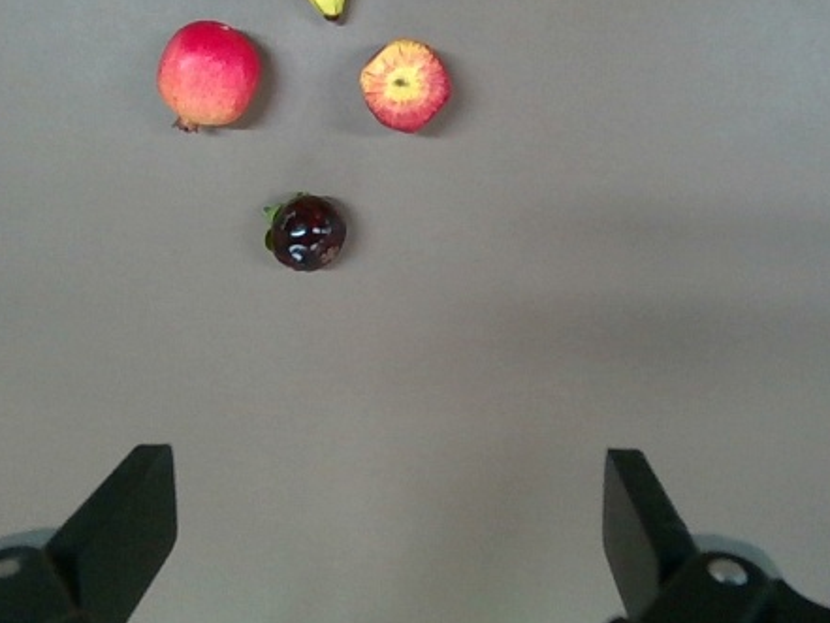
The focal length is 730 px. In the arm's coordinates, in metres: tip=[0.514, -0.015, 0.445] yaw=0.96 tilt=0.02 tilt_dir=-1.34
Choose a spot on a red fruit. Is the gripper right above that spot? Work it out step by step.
Red fruit: pixel (209, 70)
Going straight down, the gripper lands at: (430, 230)
Gap right in the picture ≈ -0.157 m
Gap up in the picture ≈ 0.130 m
Picture right, in the arm's axes = (cos(yaw), sin(yaw)) = (cos(0.96), sin(0.96)) = (0.574, 0.819)
Picture up, in the arm's axes = (-sin(yaw), cos(yaw)) = (-0.819, 0.574)
Move = gap right × picture right + gap up × picture up = -0.157 × (0.574, 0.819) + 0.130 × (-0.819, 0.574) = (-0.197, -0.054) m
Target = tip + move = (0.514, -0.015) + (-0.197, -0.054) = (0.317, -0.069) m
Distance to move = √((-0.197)² + (-0.054)²) = 0.204 m
Lined up (within 0.02 m)? 0.204 ≥ 0.02, so no
